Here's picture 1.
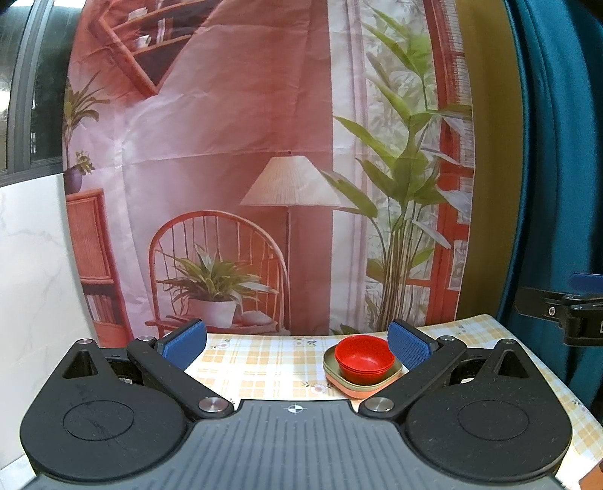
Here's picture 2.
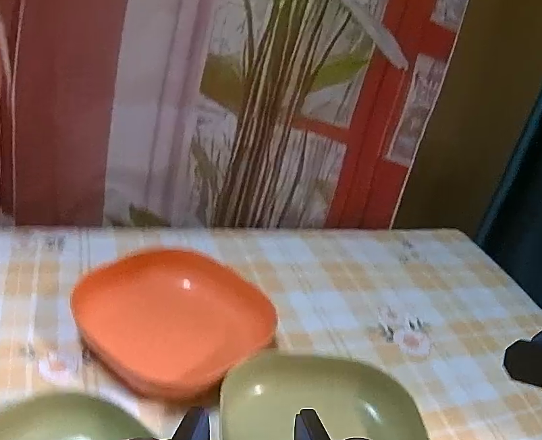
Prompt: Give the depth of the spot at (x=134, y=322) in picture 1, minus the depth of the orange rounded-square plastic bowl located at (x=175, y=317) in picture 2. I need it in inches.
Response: 15.7in

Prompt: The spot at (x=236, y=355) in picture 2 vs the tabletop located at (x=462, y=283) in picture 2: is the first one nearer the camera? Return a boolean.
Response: true

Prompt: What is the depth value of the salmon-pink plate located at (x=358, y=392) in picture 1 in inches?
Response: 17.0in

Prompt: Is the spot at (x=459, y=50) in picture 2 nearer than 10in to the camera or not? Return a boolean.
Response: false

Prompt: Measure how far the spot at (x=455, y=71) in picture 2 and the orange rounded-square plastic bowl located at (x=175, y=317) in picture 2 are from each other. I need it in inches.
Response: 19.5in

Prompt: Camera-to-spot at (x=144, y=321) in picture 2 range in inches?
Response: 14.5in

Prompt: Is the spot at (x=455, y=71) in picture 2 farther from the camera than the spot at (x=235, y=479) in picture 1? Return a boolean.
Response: true

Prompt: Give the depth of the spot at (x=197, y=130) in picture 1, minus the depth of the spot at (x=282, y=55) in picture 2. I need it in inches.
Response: 3.7in

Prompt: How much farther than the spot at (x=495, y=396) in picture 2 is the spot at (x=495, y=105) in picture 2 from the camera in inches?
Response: 11.6in

